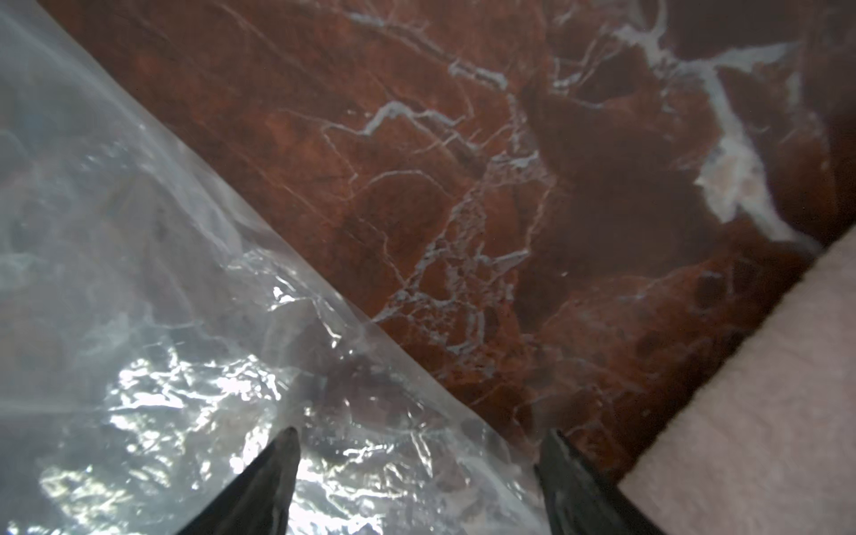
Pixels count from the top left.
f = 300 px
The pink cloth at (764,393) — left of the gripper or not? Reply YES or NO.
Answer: NO
